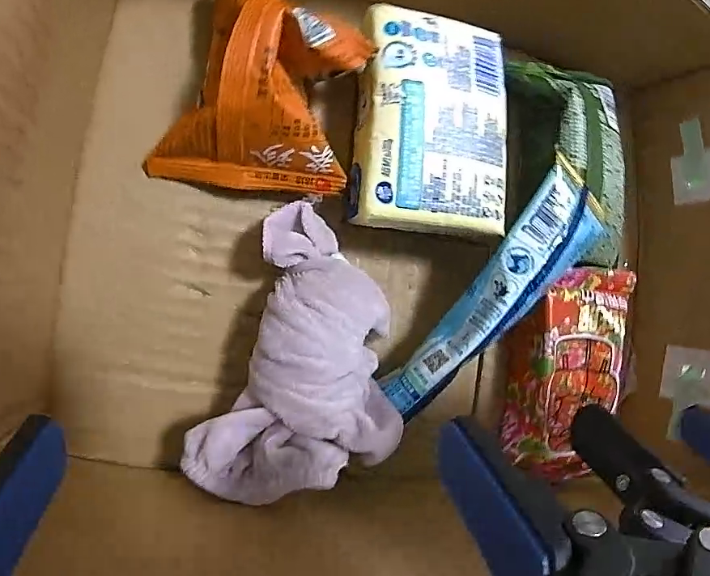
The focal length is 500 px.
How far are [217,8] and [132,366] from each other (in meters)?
0.161

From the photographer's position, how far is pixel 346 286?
184 mm

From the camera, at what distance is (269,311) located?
0.604 ft

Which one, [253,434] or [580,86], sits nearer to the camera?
[253,434]

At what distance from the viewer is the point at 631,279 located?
233 millimetres

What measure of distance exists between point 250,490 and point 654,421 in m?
0.234

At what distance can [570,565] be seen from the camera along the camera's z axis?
0.074 metres

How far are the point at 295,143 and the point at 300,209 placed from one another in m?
0.027

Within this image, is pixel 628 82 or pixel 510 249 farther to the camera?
pixel 628 82

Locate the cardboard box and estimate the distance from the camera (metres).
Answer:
(18, 180), 0.125 metres

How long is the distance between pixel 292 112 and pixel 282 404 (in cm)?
11.0

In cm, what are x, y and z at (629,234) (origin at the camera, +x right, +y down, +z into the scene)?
(17.4, -3.1, 27.5)

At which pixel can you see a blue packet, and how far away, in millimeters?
(503, 279), 201 millimeters

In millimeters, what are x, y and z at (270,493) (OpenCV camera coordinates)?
(-29, 78, 174)

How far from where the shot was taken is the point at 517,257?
0.658 feet

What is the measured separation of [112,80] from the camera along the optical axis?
186mm

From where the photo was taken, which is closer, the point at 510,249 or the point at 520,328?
the point at 510,249

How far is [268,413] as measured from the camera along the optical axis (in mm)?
176

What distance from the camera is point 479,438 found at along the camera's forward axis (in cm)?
11.2
